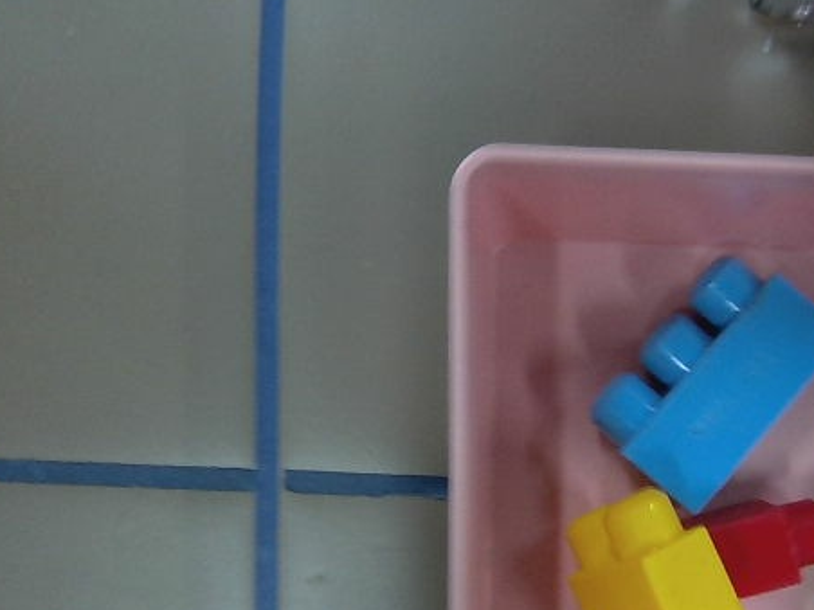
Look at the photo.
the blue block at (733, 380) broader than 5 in no
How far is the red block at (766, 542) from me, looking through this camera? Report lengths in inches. 12.9
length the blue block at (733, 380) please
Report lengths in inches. 3.6
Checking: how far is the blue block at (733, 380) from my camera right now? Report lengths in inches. 12.8
